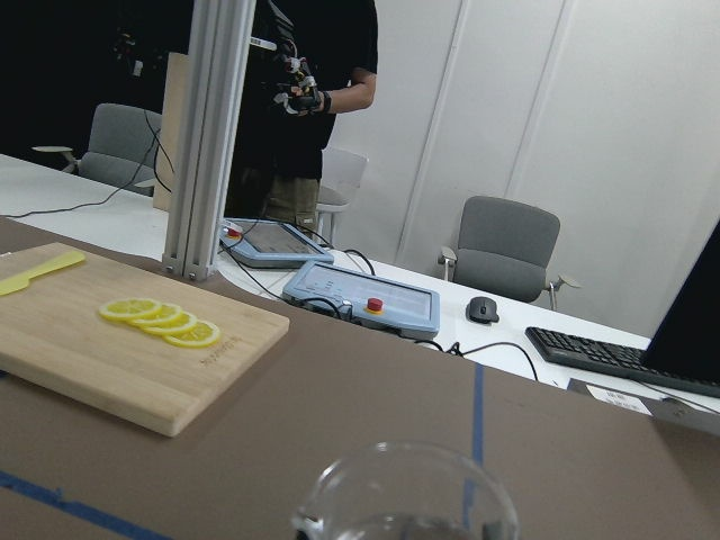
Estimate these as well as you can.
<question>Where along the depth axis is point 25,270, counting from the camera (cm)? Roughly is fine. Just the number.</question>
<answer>57</answer>
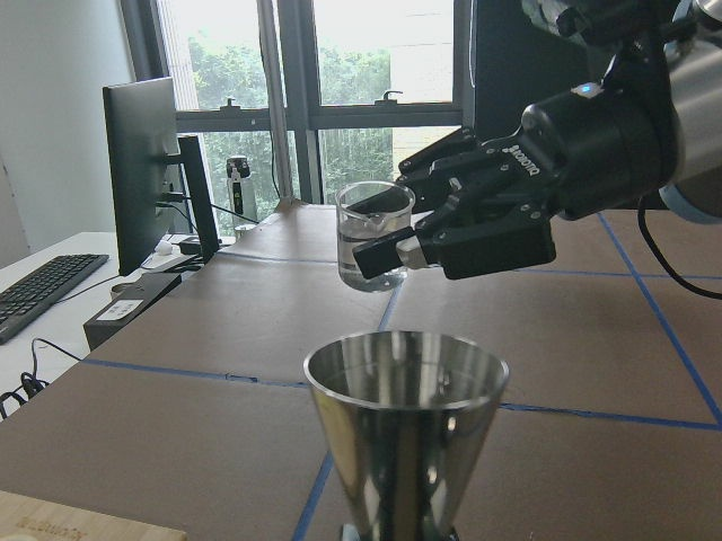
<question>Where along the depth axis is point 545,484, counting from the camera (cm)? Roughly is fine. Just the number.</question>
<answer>49</answer>
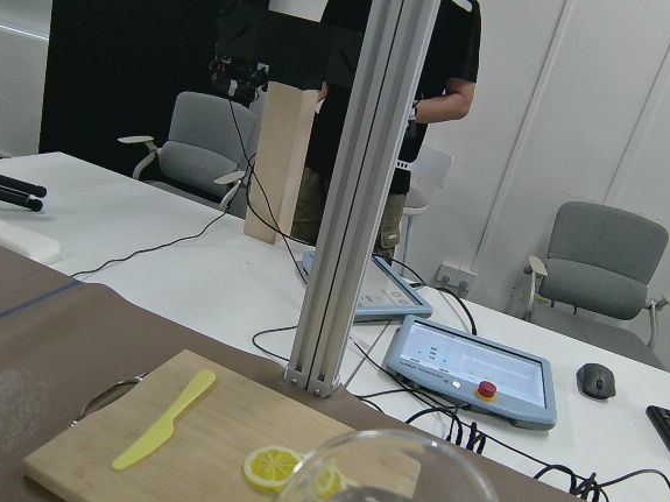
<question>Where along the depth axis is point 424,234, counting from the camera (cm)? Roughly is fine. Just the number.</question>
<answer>258</answer>
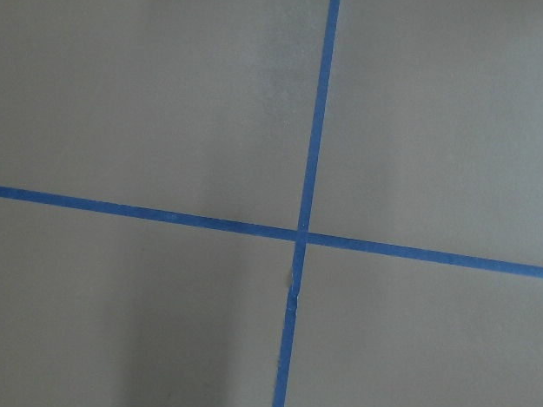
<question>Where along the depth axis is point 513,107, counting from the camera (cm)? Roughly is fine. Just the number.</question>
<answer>39</answer>
